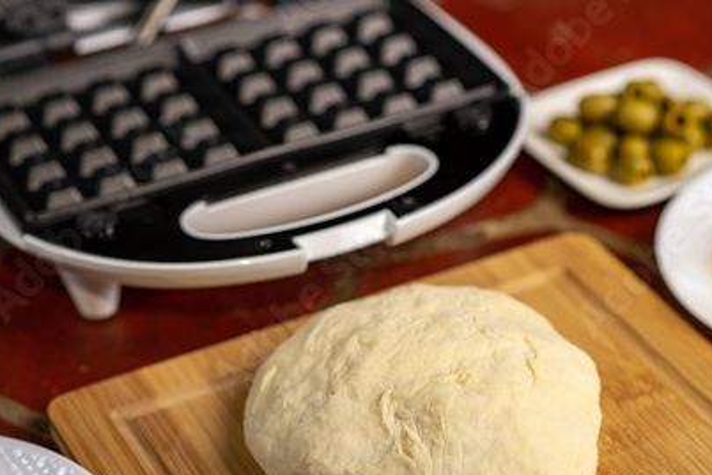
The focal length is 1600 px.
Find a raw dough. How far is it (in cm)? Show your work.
Pixel: (429, 419)
Endpoints: (248, 408), (595, 429)
Apparent span = √((595 − 248)² + (429 − 408)²) = 348 px
Physical span ≈ 13.5 cm
Distance = focal length × physical span / apparent span = 1600 × 13.5 / 348 = 62.1 cm
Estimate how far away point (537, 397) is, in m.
0.621
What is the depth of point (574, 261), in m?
0.732
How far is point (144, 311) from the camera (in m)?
0.737
